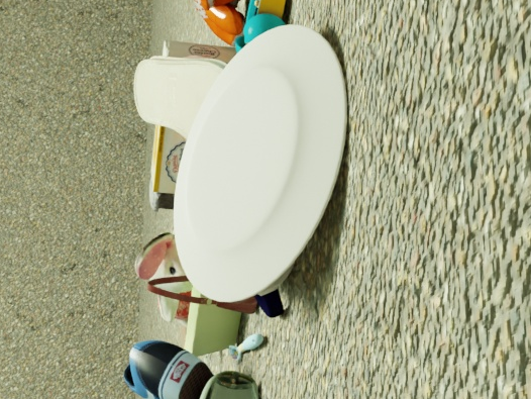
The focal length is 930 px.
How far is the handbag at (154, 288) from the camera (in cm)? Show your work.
Edges: (151, 279), (257, 309)
True size across the view ~ 12.1 cm
Size in the image = sqrt((257 - 151)**2 + (309 - 279)**2) = 110 px
Distance = focal length * true size / size in the image = 930 * 12.1 / 110 = 102.3 cm
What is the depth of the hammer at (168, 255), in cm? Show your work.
Edges: (153, 173), (173, 320)
True size across the view ~ 21.3 cm
Size in the image = sqrt((173 - 153)**2 + (320 - 173)**2) = 148 px
Distance = focal length * true size / size in the image = 930 * 21.3 / 148 = 133.8 cm
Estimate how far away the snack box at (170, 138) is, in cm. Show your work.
Edges: (220, 43), (152, 198)
True size across the view ~ 23.0 cm
Size in the image = sqrt((220 - 152)**2 + (198 - 43)**2) = 169 px
Distance = focal length * true size / size in the image = 930 * 23.0 / 169 = 126.6 cm
